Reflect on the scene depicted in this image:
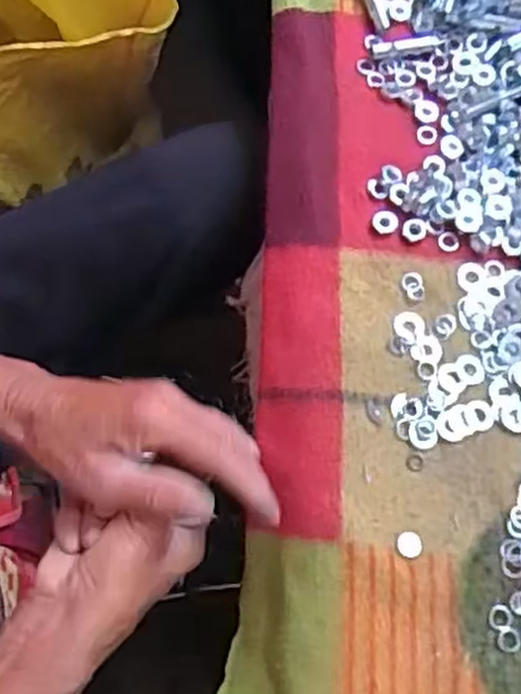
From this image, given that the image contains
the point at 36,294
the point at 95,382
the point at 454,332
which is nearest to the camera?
the point at 95,382

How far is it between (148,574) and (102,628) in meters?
0.03

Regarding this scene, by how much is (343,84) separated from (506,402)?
22.5 centimetres

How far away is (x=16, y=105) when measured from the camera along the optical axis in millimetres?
564

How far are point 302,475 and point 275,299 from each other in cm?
11.1

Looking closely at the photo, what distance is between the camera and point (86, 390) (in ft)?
1.25

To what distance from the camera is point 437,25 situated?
1.639 feet

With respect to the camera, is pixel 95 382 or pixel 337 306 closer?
pixel 95 382

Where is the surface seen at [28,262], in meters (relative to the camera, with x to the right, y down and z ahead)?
(-0.162, -0.059, 0.488)

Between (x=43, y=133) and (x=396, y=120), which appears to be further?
(x=43, y=133)

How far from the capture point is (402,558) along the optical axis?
0.40 meters

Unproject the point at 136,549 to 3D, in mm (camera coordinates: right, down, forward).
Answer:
(-61, 98, 349)

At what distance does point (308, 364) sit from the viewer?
43.3 cm

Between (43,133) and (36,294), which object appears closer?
(36,294)

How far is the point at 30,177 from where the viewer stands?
0.63m

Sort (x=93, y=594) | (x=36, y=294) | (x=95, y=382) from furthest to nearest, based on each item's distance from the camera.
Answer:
(x=36, y=294) → (x=95, y=382) → (x=93, y=594)

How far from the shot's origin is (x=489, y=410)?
42.6 centimetres

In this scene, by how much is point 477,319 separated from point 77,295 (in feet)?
0.85

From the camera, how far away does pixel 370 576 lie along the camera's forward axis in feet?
1.30

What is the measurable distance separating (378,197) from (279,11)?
16.0cm

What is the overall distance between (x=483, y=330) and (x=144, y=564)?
0.24m

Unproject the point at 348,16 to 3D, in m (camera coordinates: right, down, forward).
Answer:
(0.059, -0.227, 0.502)

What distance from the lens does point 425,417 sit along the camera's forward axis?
1.380 feet
